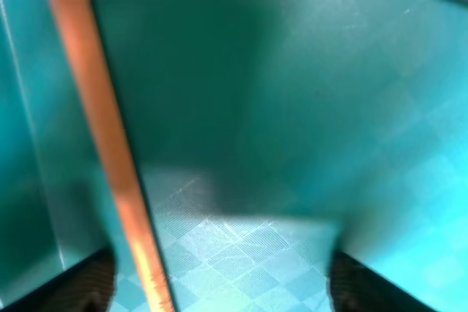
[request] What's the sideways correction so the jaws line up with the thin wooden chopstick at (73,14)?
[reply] Close to 3.3 centimeters to the left.
